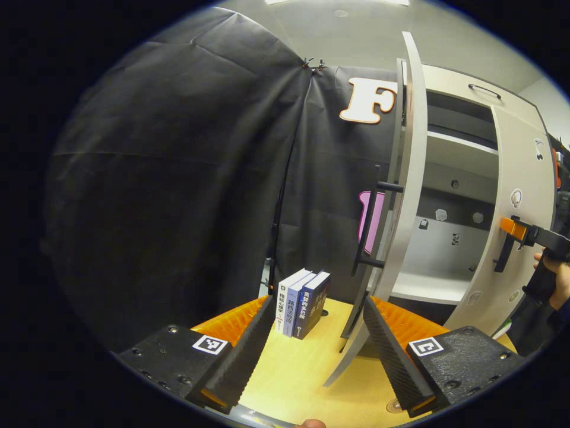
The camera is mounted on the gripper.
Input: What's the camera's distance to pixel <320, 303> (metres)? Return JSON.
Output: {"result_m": 0.606}
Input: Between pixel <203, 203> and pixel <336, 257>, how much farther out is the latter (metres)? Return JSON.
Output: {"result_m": 0.253}
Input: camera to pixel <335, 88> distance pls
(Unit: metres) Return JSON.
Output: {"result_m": 0.671}
